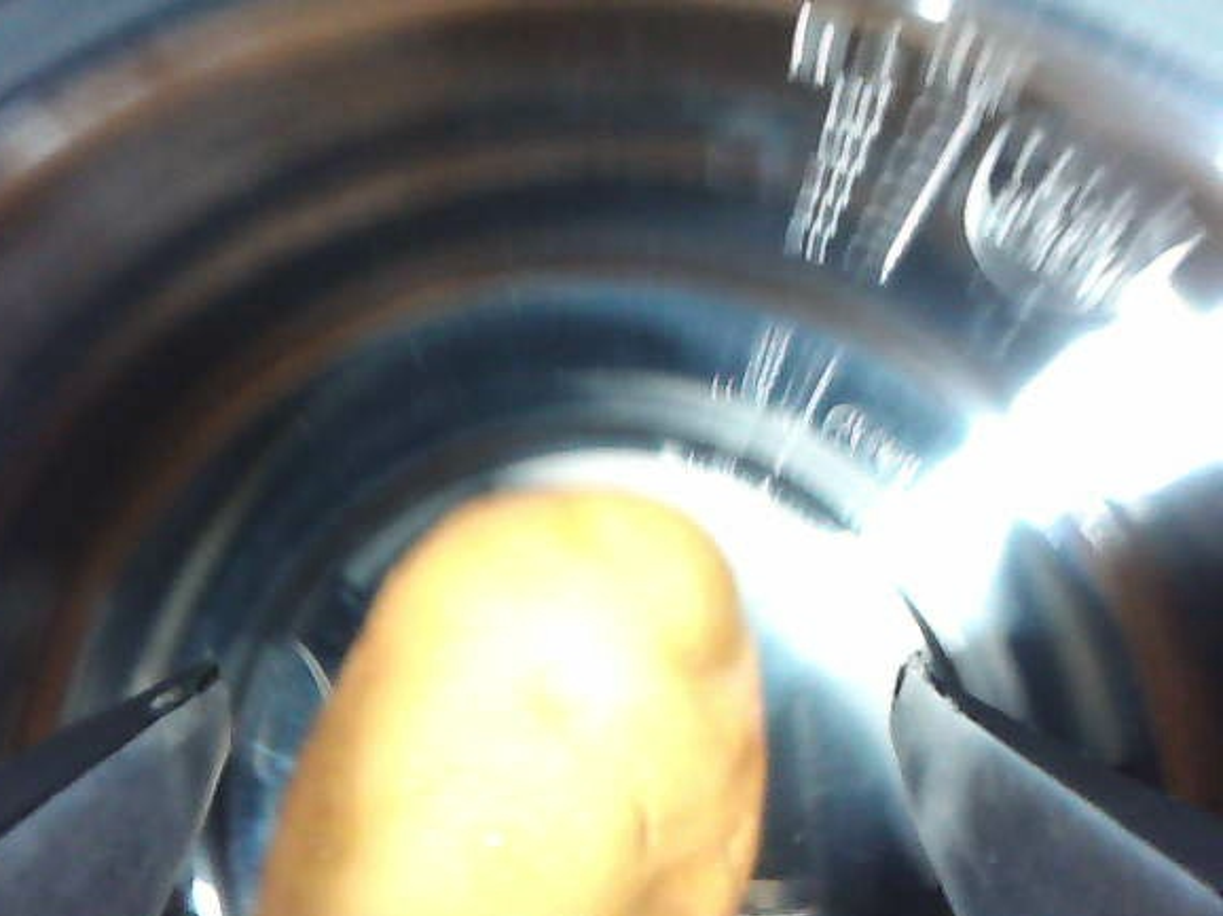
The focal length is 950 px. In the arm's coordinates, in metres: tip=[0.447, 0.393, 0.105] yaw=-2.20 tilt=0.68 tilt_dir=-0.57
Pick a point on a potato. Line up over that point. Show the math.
Potato: at (534, 762)
Spot straight below the gripper: (561, 688)
Error right in the image ≈ -0.002 m
Error up in the image ≈ -0.011 m
Image right, in the arm's axes = (cos(yaw), sin(yaw)) = (cos(-2.20), sin(-2.20)) = (-0.589, -0.808)
Image up, in the arm's axes = (-sin(yaw), cos(yaw)) = (0.808, -0.589)
Move = error right × image right + error up × image up = -0.002 × (-0.589, -0.808) + (-0.011) × (0.808, -0.589) = (-0.008, 0.008) m
Goal = tip + move = (0.447, 0.393) + (-0.008, 0.008) = (0.439, 0.401) m
Distance to move = √((-0.008)² + 0.008²) = 0.011 m
Lined up before the move (within 0.02 m)? 0.011 < 0.02, so yes
